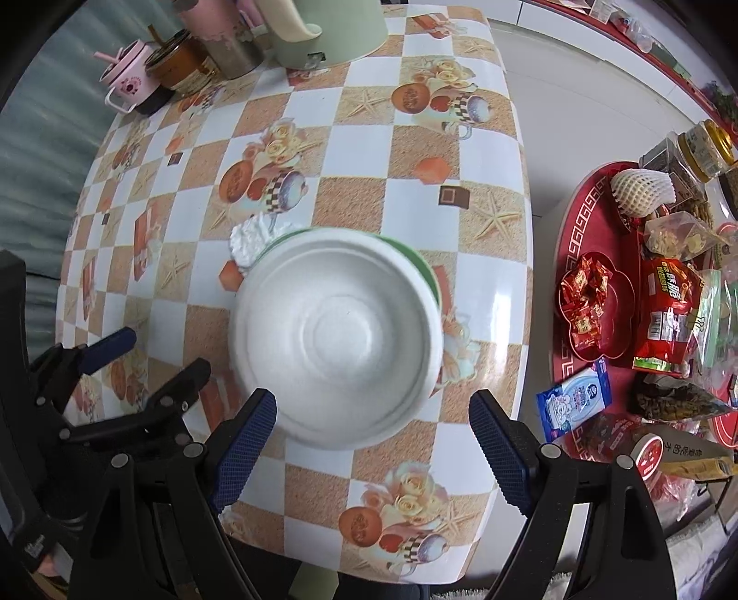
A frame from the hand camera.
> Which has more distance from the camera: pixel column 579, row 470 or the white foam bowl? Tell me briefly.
The white foam bowl is deeper.
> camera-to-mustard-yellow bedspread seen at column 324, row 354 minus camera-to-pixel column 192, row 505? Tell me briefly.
I don't see any mustard-yellow bedspread in this image.
